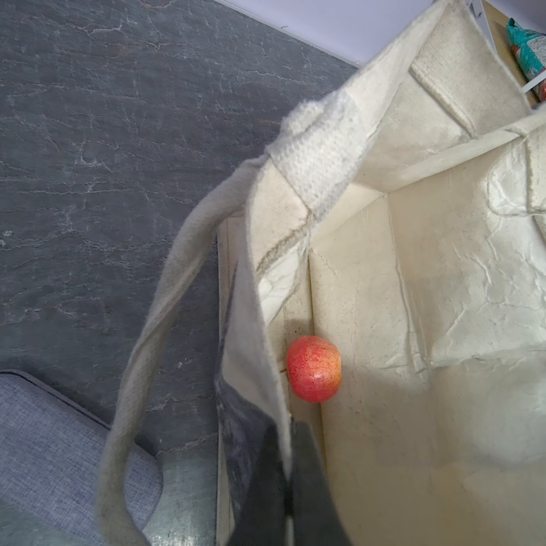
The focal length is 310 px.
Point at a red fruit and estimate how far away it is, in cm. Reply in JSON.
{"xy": [313, 355], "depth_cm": 30.0}
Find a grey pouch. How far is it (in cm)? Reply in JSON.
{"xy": [19, 437], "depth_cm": 21.7}
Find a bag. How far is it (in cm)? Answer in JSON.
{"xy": [413, 243], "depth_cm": 29.1}
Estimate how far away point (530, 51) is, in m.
0.45
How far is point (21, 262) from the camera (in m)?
0.28
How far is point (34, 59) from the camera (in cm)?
33.6
